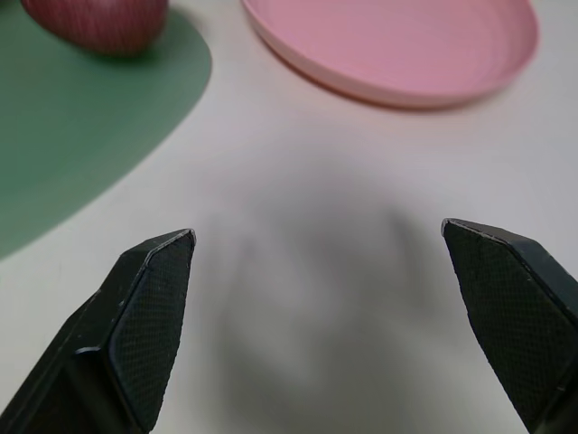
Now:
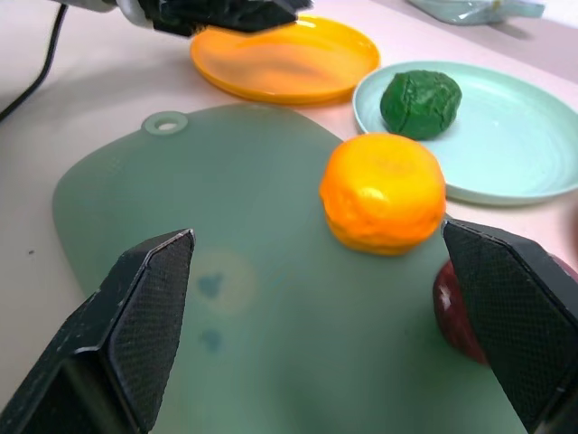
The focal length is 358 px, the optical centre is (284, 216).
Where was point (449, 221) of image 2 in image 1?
on the gripper
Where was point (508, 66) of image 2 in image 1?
out of view
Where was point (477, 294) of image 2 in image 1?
on the gripper
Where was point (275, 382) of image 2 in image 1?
out of view
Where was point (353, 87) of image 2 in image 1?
out of view
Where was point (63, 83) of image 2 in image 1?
out of view
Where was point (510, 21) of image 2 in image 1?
out of view
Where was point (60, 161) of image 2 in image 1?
out of view
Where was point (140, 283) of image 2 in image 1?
on the gripper
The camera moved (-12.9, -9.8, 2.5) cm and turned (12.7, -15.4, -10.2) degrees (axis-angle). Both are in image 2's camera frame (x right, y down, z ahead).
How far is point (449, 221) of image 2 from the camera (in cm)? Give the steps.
Match in image 1: it moves with the camera, so can't triangulate
Depth by eye ≈ 9.7 cm
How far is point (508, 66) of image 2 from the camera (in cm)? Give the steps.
Match in image 1: out of view, so can't triangulate
Depth by eye ≈ 41.5 cm
